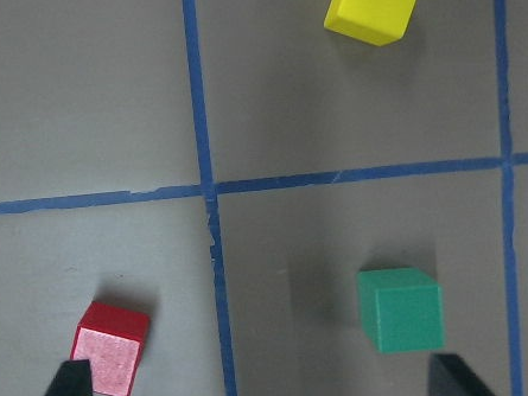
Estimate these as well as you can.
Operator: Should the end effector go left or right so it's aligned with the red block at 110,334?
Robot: I'm going with left.
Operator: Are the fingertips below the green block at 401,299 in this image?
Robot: Yes.
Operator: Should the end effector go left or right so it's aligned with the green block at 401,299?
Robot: I'm going with right.
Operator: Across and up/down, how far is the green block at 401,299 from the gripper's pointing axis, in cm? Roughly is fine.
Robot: It's 12 centimetres right and 6 centimetres down.
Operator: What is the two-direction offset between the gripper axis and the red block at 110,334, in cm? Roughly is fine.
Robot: You'd move 9 centimetres left and 8 centimetres down.
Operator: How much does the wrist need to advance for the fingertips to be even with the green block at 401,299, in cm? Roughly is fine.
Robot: Approx. 22 centimetres.
